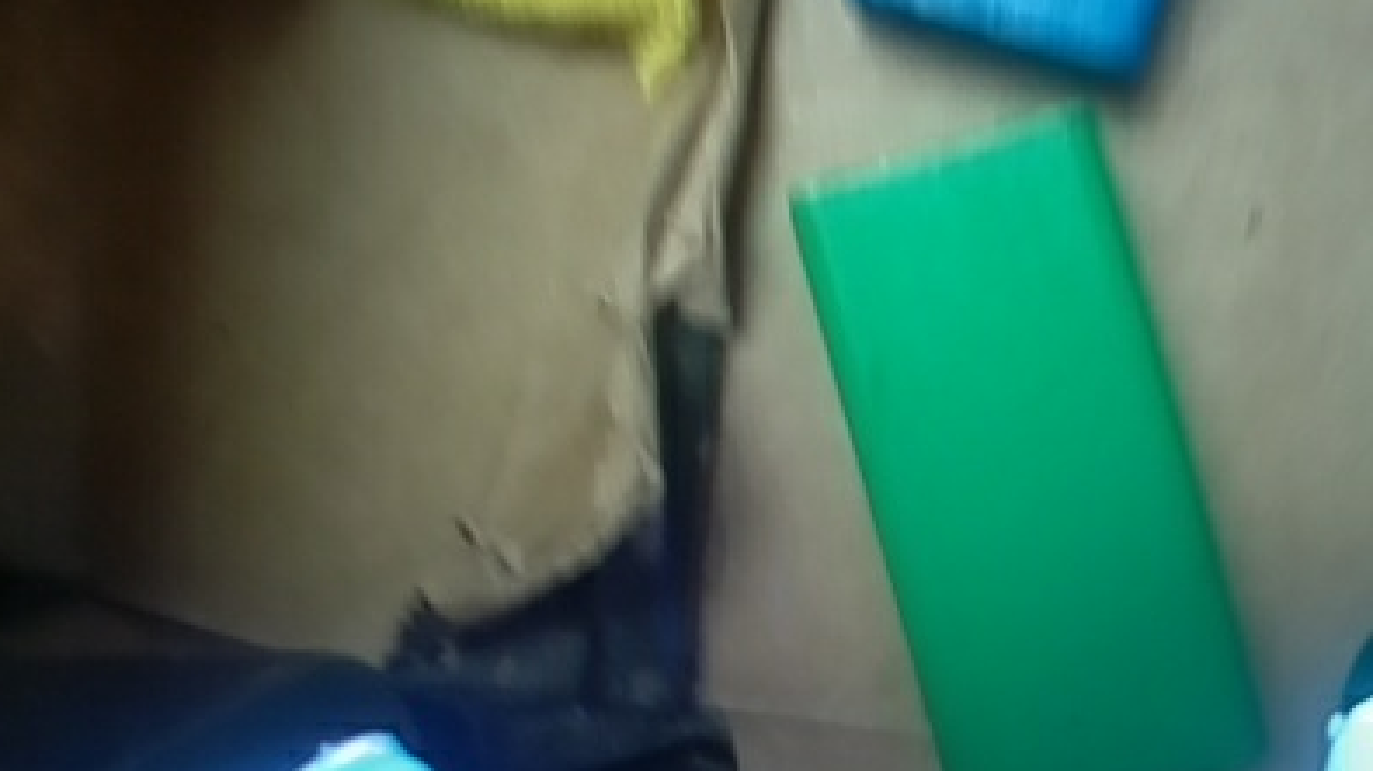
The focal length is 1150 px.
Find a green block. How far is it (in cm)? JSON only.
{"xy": [978, 286], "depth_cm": 10.4}
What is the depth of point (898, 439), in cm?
10.6
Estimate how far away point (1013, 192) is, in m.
0.104
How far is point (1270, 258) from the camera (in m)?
0.111
